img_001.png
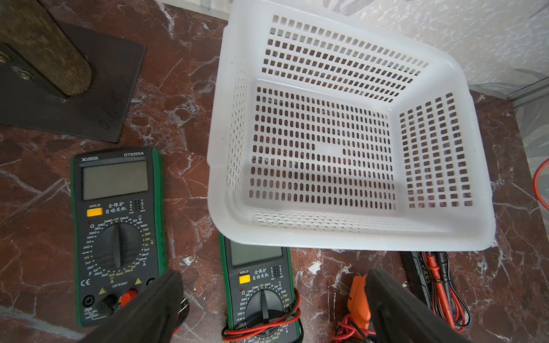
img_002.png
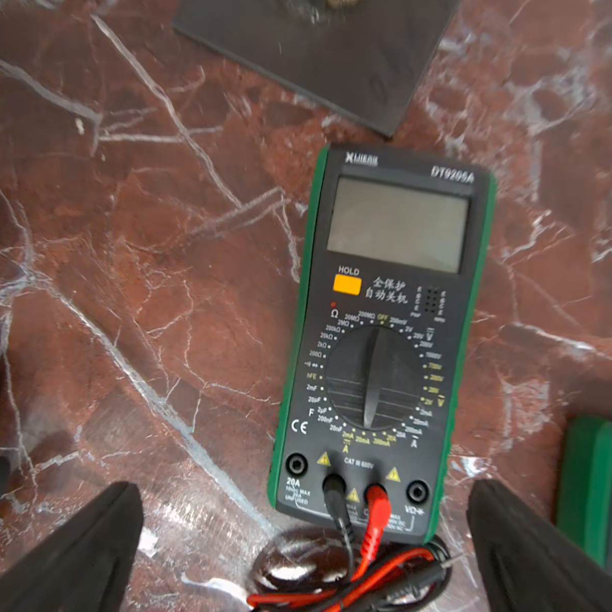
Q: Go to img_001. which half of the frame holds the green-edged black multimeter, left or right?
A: left
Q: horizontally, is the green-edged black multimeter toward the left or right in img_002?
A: right
